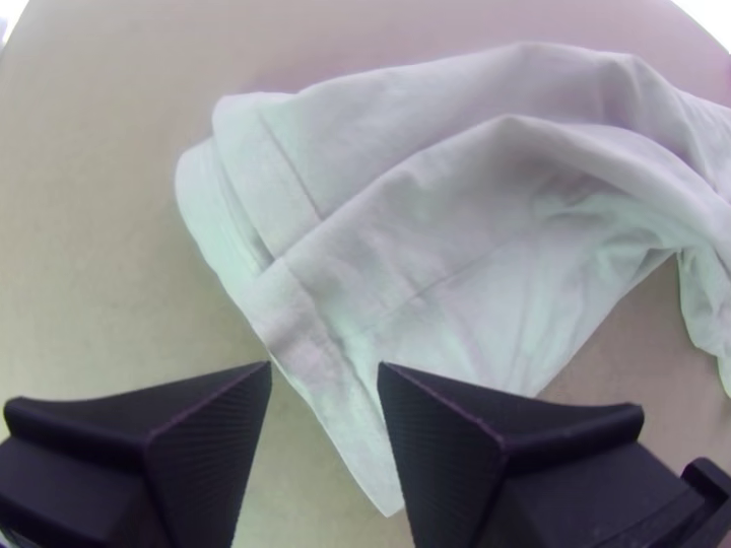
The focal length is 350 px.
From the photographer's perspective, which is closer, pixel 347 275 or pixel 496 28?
pixel 347 275

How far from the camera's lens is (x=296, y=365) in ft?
0.45

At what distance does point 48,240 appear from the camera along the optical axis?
0.449ft

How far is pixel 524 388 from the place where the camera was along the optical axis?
15.0 centimetres

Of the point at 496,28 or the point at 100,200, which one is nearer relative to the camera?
the point at 100,200

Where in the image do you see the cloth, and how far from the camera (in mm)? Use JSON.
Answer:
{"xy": [469, 253], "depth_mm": 149}

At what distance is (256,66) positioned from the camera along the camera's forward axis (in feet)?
0.51

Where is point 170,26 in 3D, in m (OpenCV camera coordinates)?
(-0.115, -0.157, 0.152)

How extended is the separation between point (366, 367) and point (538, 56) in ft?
0.57

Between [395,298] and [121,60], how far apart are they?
216mm

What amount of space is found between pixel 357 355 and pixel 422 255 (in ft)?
0.16

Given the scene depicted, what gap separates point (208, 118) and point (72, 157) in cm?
9.1

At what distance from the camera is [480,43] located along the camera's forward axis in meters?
0.17

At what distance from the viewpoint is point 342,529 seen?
0.469 ft

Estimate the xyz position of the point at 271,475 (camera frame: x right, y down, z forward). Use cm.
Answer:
(-4.2, 9.6, 14.2)

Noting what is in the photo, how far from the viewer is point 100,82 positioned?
14.5cm

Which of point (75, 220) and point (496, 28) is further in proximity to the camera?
point (496, 28)

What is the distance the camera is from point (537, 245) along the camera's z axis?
0.501 feet
